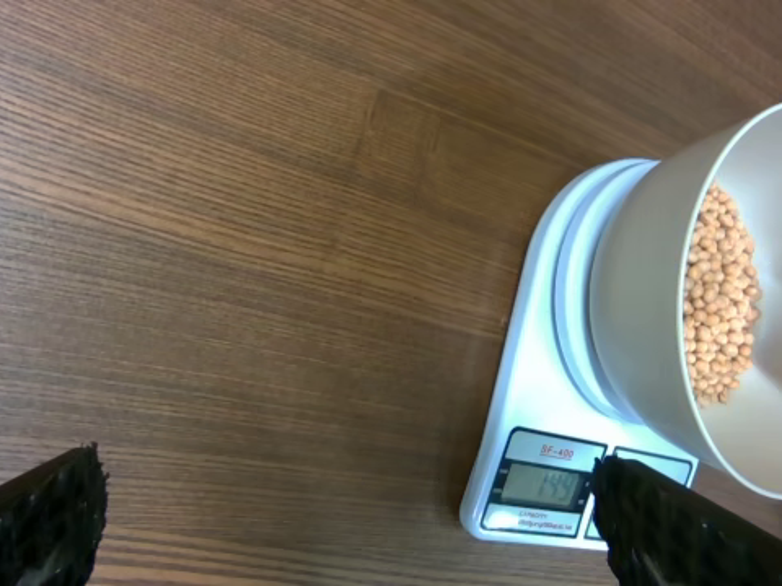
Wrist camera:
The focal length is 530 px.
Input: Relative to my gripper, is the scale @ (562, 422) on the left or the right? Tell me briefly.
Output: Hmm, right.
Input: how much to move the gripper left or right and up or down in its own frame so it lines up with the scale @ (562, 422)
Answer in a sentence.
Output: It's 10.3 centimeters right and 10.6 centimeters down.
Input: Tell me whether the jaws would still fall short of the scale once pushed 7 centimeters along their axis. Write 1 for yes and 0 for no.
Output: 1
